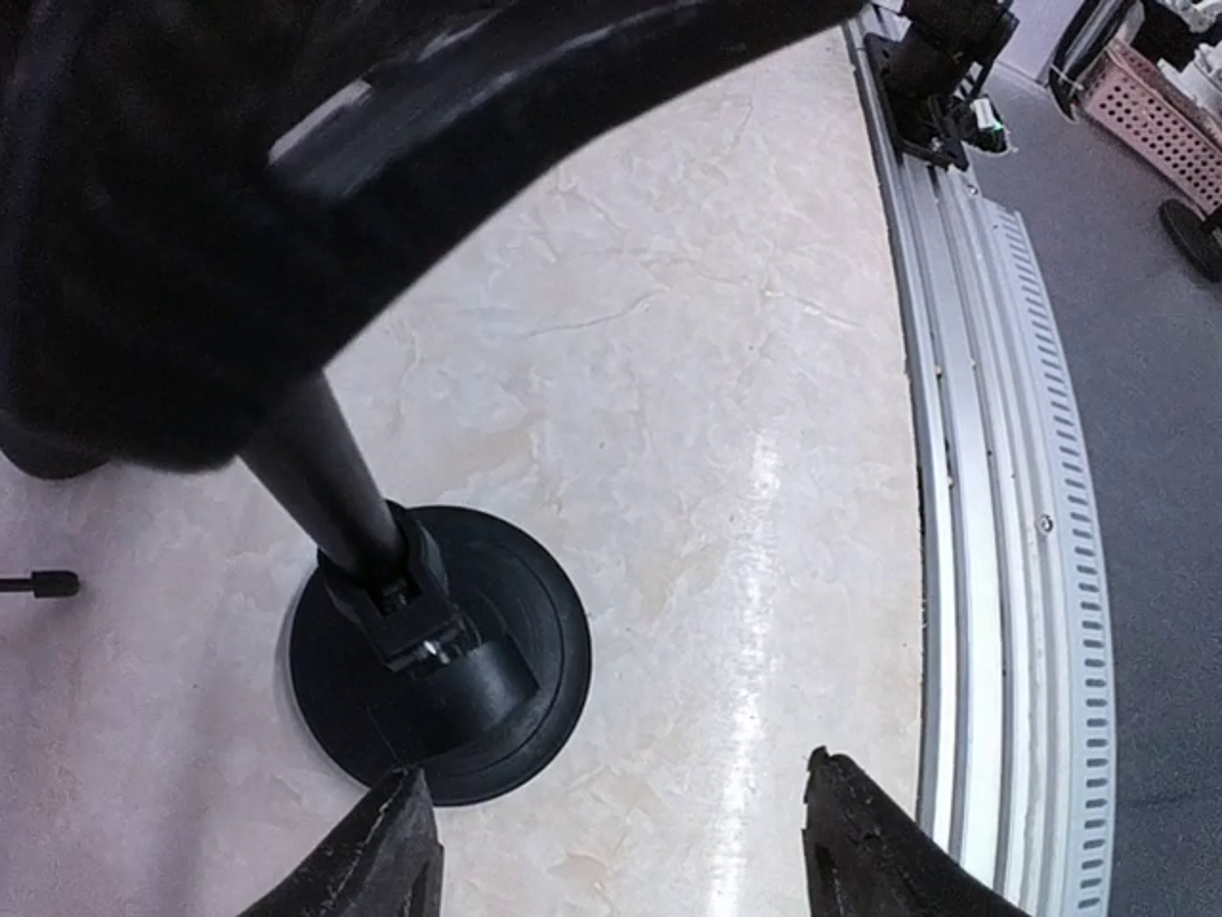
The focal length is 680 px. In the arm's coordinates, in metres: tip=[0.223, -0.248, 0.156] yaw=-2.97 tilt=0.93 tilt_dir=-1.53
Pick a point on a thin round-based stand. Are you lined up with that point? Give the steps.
Thin round-based stand: at (375, 717)
Spot straight below the gripper: (550, 781)
Offset right in the image ≈ -0.060 m
Offset up in the image ≈ 0.018 m
Image right, in the arm's axes = (cos(yaw), sin(yaw)) = (cos(-2.97), sin(-2.97)) = (-0.985, -0.171)
Image up, in the arm's axes = (-sin(yaw), cos(yaw)) = (0.171, -0.985)
Move = offset right × image right + offset up × image up = -0.060 × (-0.985, -0.171) + 0.018 × (0.171, -0.985) = (0.062, -0.007) m
New position = tip + move = (0.223, -0.248) + (0.062, -0.007) = (0.285, -0.255) m
Length of the move = √(0.062² + (-0.007)²) = 0.062 m
Lined up (within 0.02 m)? 0.062 ≥ 0.02, so no
